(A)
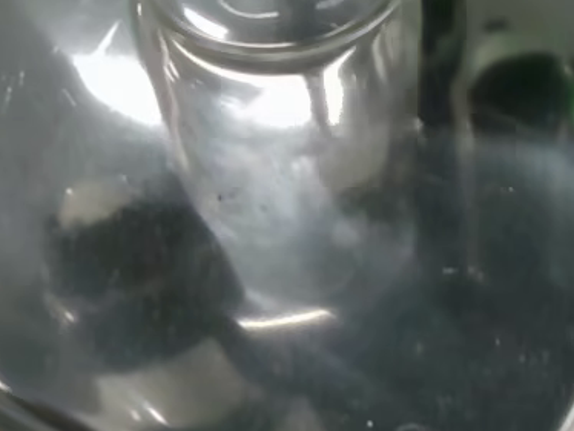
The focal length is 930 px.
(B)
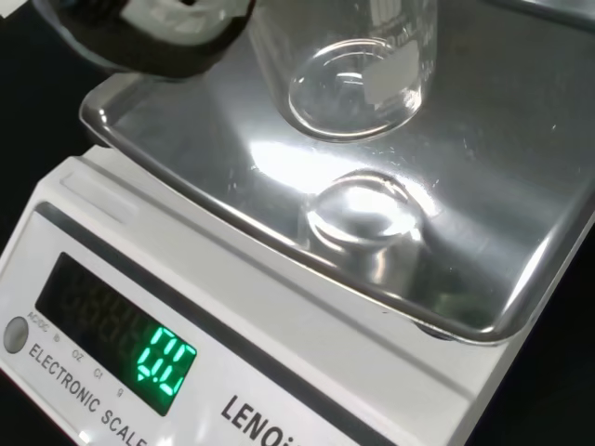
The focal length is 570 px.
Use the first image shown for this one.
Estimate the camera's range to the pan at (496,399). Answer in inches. Around 4.7 inches.
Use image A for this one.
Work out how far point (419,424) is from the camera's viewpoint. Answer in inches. Around 4.6 inches.
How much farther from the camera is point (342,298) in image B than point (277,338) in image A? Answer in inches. 2.4 inches.
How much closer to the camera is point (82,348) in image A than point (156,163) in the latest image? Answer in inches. 3.4 inches.
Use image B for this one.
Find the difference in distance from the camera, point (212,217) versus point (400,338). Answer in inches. Around 1.5 inches.
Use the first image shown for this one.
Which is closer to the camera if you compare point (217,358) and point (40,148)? Point (217,358).
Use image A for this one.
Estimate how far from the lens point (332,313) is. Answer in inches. Around 5.0 inches.
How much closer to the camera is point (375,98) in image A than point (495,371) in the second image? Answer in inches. 0.9 inches.
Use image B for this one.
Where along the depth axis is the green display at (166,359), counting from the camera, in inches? Around 7.8 inches.
